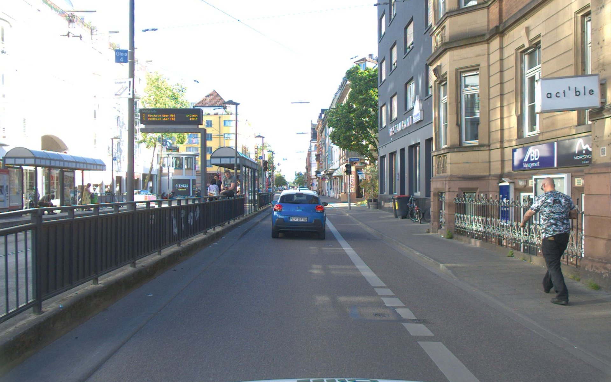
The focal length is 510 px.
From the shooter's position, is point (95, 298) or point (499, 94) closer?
point (95, 298)

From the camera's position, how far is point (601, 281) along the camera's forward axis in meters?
7.92

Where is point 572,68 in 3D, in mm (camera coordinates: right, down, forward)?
(5432, -2357, 10665)

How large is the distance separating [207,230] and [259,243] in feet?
4.84

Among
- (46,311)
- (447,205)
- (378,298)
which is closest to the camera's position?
(46,311)

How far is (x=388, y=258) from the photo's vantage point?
11.8 m

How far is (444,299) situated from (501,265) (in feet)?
9.87

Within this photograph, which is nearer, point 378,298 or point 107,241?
point 107,241

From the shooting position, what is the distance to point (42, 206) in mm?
24587

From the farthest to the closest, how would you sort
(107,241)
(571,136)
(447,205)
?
(447,205)
(571,136)
(107,241)

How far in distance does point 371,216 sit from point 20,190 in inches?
636

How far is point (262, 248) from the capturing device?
12.9 metres

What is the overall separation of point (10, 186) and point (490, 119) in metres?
19.5

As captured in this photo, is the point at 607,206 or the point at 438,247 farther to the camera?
the point at 438,247

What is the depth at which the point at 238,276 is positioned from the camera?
8.98 metres

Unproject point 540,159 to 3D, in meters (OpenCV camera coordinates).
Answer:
(5.32, -0.63, 11.88)

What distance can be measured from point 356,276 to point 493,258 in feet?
11.1

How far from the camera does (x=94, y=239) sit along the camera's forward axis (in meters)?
6.27

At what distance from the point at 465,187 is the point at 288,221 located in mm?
5303

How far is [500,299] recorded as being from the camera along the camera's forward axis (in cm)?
773

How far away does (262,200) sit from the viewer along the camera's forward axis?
104 feet

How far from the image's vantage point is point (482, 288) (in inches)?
339

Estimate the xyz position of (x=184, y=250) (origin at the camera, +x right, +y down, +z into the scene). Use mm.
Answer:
(-2538, 1201, 10320)
